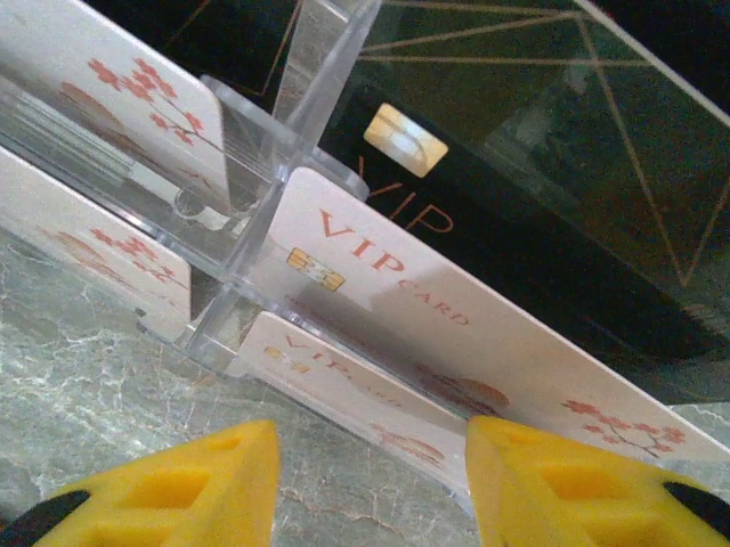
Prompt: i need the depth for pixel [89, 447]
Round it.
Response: 13 centimetres

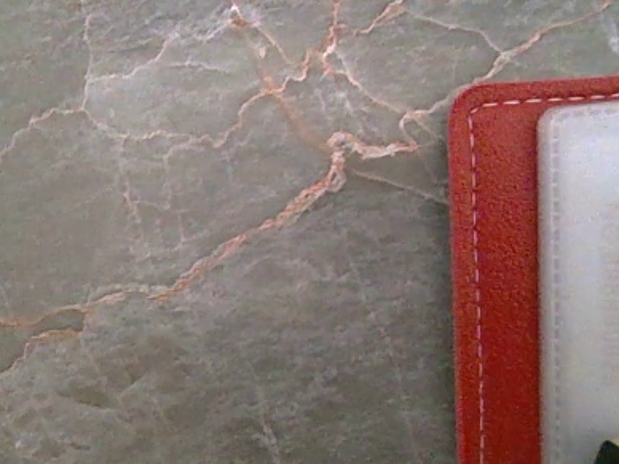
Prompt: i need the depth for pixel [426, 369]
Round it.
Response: 11 centimetres

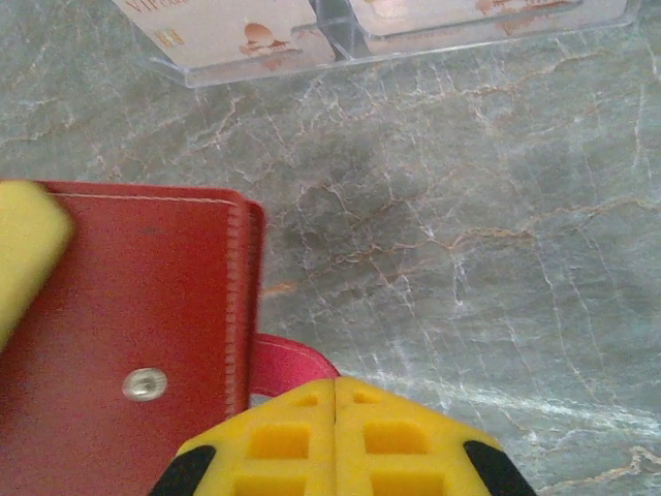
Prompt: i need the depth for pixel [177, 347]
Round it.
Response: 11 centimetres

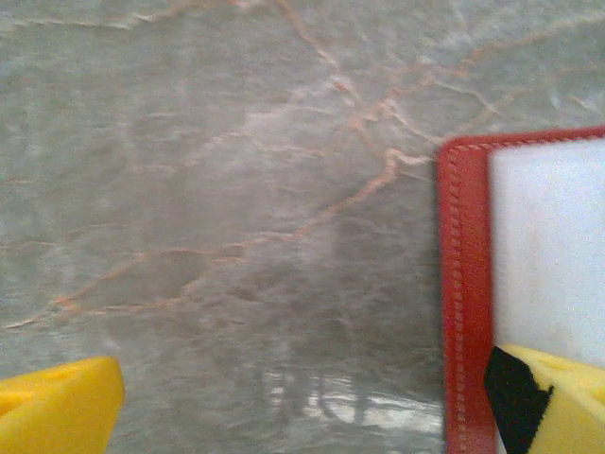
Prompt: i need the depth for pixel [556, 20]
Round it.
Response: 10 centimetres

